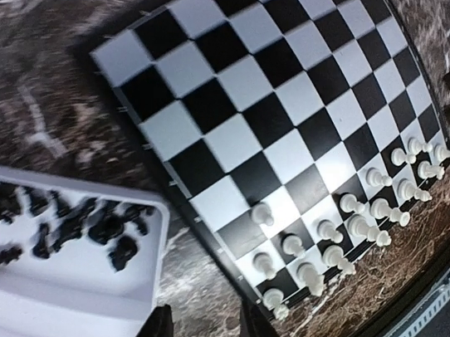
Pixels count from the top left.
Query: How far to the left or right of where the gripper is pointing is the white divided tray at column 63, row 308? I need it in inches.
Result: left 5.1 in
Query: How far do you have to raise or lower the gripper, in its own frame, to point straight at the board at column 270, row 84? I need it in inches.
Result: up 2.4 in
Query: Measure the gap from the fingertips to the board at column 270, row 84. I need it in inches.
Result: roughly 6.5 in
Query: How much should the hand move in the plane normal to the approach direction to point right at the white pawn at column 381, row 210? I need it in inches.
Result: right 6.2 in / down 1.4 in
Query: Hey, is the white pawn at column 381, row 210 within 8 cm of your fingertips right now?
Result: no
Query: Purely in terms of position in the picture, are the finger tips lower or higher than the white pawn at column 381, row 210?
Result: lower
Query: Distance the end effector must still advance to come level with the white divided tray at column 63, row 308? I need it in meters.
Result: roughly 0.085 m
